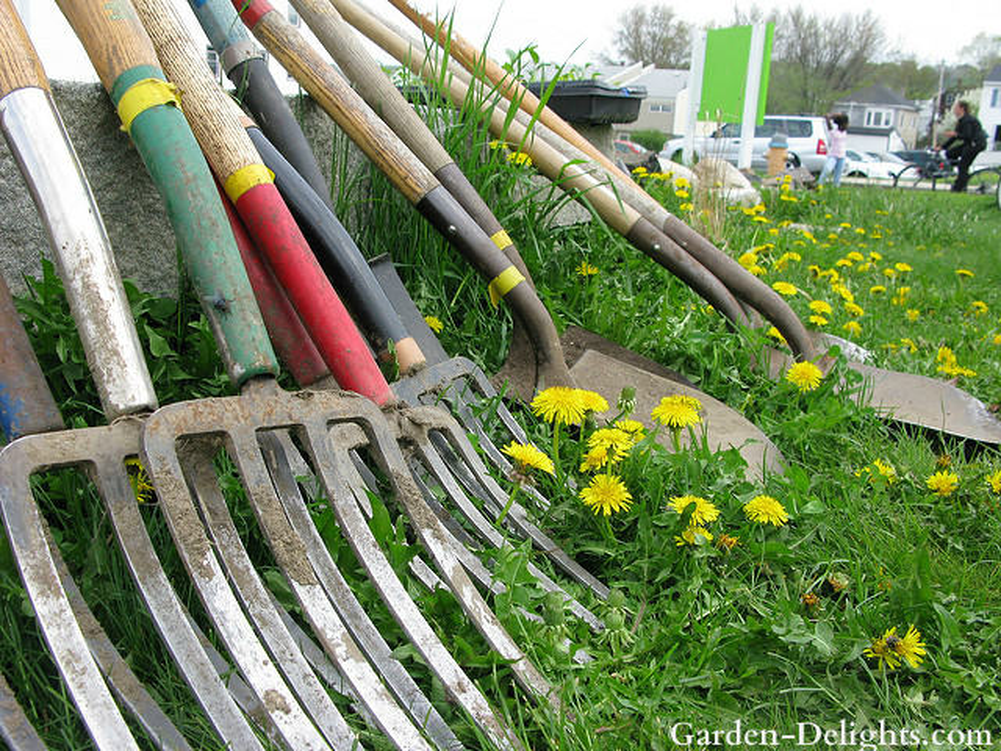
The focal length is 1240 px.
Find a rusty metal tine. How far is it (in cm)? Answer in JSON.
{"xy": [426, 532], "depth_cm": 85.3}
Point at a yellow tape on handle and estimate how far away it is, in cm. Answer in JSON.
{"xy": [146, 99], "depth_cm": 89.6}
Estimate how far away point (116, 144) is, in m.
1.047
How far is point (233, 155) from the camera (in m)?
0.944
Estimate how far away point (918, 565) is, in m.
0.915
